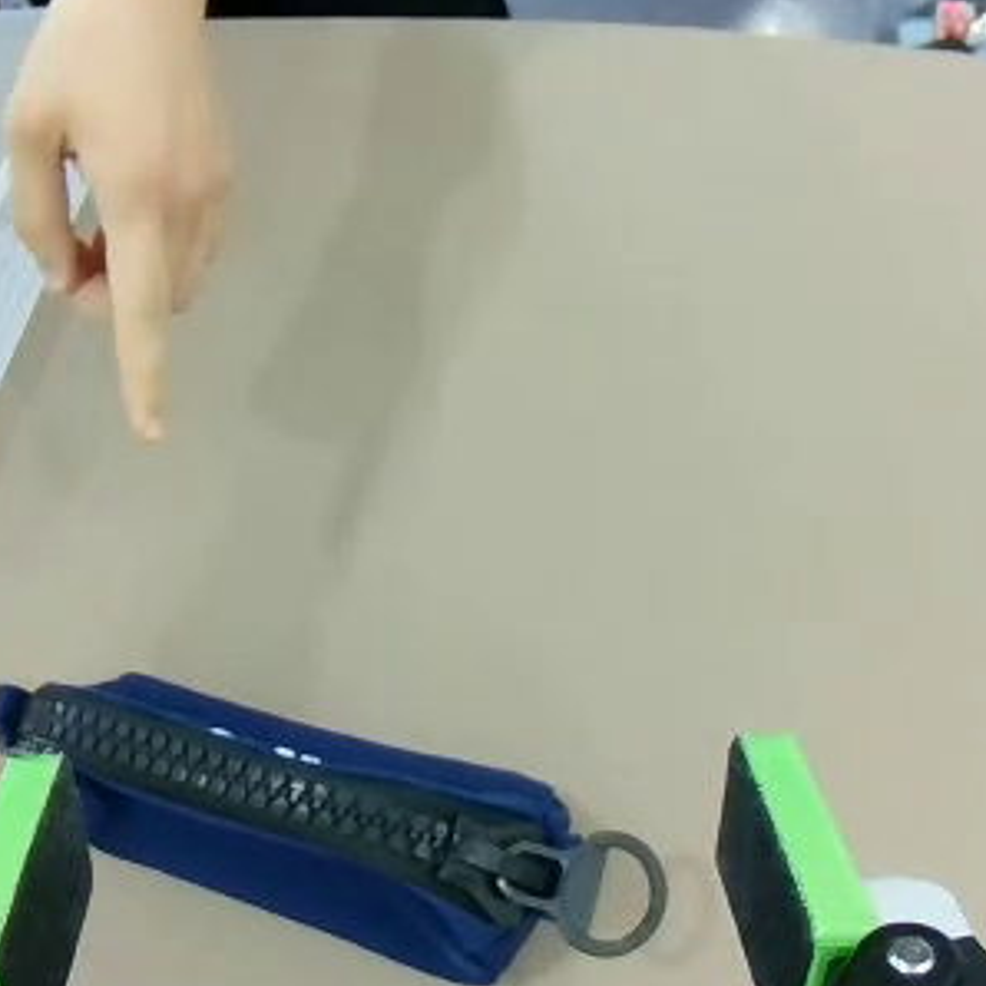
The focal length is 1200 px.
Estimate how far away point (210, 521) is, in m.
0.536
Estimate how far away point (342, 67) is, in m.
0.635
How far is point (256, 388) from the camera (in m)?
0.560
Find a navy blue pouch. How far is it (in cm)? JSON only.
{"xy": [425, 858], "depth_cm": 35.8}
